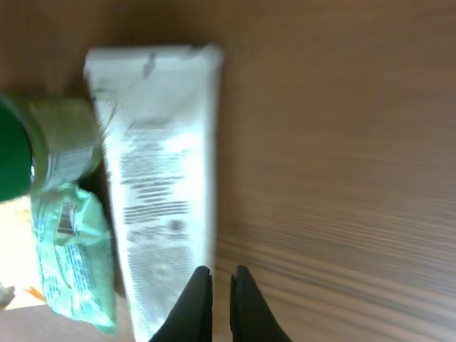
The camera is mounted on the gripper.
Q1. Identify the teal pouch and give its position relative to the camera as x, y, z in inches, using the axes x right, y up, z forward.
A1. (-4.1, -1.8, 8.8)

Q2. Tell me where the bottle is, measured from the fingertips: x, y, z in inches, camera axes x right, y up, z forward.
A2. (-4.4, 1.9, 2.8)

Q3. Hey, could you tell me where the packet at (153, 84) sits relative to the gripper camera? Give me x, y, z in inches, with the axes defined as x right, y up, z forward.
A3. (-1.4, 1.9, 6.8)

